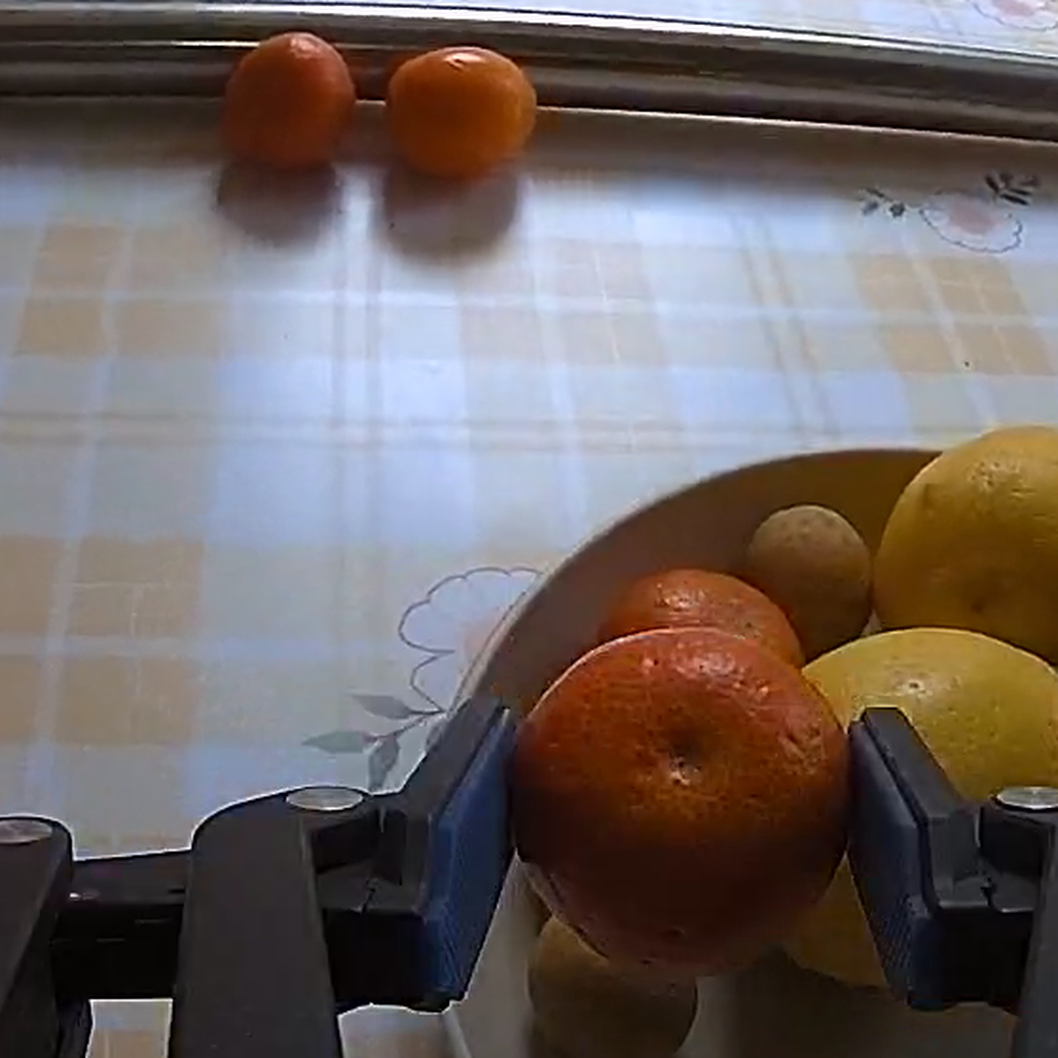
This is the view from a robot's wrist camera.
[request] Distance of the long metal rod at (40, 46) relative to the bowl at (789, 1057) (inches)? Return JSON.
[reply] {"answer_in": 12.6}
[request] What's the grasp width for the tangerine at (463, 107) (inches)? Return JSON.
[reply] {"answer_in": 1.6}
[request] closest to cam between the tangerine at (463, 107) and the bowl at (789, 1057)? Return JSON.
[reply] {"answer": "bowl"}
